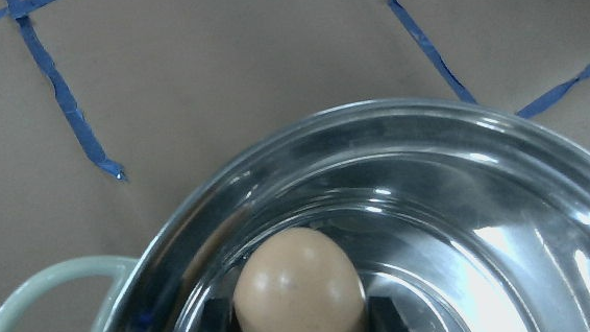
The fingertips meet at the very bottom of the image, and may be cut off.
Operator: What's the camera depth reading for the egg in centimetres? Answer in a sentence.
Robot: It's about 13.9 cm away.
